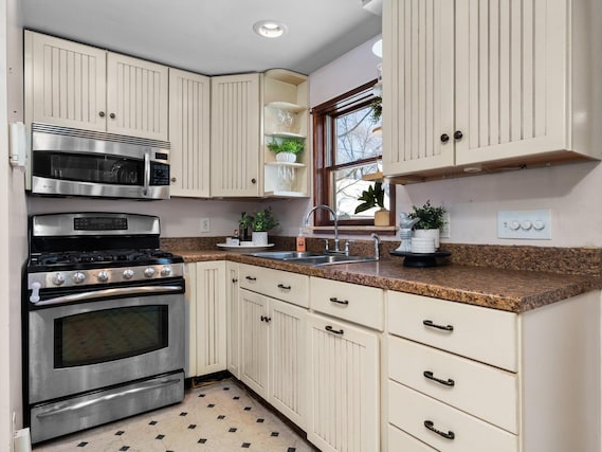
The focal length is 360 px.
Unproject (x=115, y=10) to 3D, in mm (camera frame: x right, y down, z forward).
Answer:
(-997, -1166, 1997)

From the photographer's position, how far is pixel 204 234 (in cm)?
309

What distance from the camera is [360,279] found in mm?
1395

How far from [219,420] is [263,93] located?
219 centimetres

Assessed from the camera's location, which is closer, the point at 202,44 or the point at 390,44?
the point at 390,44

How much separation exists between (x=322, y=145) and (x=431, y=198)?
114cm

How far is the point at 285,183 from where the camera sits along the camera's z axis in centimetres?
284

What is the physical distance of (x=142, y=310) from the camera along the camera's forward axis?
2.15 meters

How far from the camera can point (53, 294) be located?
187 cm

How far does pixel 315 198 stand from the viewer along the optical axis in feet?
9.01

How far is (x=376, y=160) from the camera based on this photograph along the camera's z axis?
90.3 inches

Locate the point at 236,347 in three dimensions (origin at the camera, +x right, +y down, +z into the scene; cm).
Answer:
(-42, 80, 238)

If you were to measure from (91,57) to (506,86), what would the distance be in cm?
242

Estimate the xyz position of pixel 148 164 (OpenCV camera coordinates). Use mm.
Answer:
(-1028, -416, 2495)

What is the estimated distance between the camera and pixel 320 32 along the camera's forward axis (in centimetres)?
219

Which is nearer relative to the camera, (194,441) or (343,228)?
(194,441)

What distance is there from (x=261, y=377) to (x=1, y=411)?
1.34 m

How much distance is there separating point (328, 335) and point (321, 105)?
177 cm

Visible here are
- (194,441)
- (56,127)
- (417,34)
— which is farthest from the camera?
(56,127)

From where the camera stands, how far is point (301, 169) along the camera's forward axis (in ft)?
9.32

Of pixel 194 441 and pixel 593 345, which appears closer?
pixel 593 345

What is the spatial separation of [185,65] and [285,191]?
116cm

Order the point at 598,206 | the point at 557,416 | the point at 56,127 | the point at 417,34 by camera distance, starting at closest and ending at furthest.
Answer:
the point at 557,416, the point at 598,206, the point at 417,34, the point at 56,127
